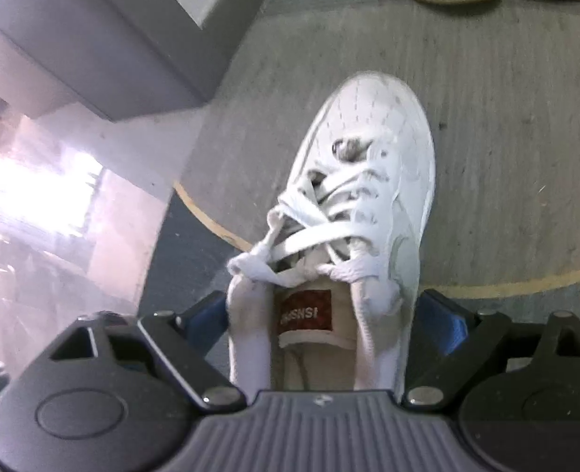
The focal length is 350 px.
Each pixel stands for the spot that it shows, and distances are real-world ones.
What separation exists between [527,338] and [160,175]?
378mm

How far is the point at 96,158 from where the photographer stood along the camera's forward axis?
18.36 inches

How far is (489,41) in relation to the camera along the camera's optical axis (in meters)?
0.243

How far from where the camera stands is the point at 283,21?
0.372m

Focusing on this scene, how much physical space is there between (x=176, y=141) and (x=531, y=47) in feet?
1.262

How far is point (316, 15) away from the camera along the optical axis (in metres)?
0.350

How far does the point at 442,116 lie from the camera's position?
0.244 meters

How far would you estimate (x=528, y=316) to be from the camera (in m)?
0.178

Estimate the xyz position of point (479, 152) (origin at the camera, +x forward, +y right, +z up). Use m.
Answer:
(0.223, 0.138, 0.060)

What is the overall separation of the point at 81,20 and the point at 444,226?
1.281ft

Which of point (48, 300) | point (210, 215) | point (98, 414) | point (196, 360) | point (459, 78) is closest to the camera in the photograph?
point (98, 414)

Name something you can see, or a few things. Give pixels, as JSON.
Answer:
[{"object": "blown-out glare", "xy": [23, 184]}, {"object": "white sneaker", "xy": [366, 184]}]

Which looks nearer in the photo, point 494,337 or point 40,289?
point 494,337

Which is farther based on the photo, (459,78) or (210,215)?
(210,215)

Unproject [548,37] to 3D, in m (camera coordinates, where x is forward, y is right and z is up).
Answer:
(0.216, 0.235, 0.182)

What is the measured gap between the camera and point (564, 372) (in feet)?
0.168

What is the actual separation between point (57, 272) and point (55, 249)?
0.138ft

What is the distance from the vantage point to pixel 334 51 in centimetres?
31.6
